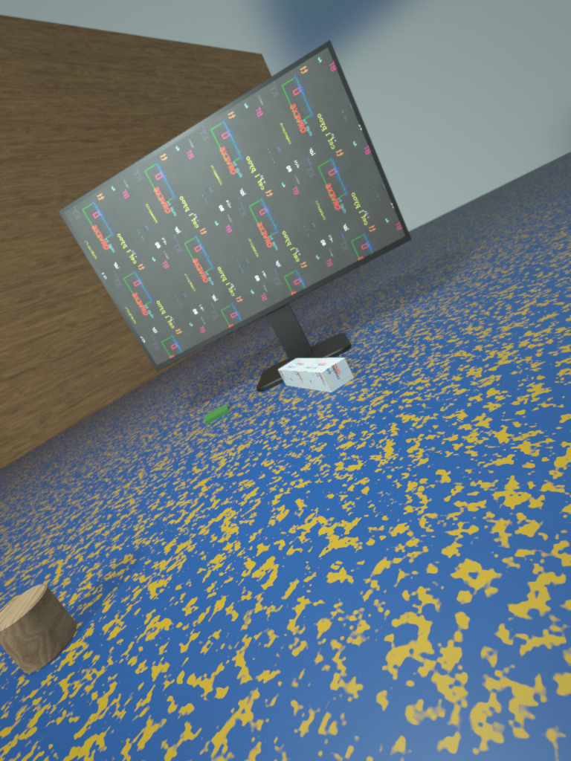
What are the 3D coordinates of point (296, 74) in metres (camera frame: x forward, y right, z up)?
(0.728, 0.020, 0.566)

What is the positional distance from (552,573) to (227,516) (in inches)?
11.19

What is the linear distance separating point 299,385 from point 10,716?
0.528 metres

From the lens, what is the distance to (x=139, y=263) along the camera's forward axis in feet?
2.740

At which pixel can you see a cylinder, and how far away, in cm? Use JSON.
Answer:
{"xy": [36, 628], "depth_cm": 31.6}

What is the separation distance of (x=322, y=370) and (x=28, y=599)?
42.8 centimetres

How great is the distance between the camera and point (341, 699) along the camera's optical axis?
0.604 feet

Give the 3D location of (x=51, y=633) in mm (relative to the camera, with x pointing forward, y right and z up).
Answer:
(323, -192, -207)

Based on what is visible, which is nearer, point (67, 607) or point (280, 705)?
point (280, 705)

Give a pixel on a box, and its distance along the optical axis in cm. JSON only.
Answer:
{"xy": [317, 374], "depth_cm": 60.6}

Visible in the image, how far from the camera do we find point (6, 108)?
247.4 centimetres

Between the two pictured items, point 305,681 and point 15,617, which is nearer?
point 305,681

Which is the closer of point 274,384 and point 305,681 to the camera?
point 305,681

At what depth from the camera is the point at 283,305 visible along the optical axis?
845 millimetres

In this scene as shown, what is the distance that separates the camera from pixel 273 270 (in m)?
0.826

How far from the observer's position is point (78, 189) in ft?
8.857

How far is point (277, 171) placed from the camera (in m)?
0.774

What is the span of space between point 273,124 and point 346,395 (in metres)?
0.558

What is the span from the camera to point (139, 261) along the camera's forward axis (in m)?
0.834
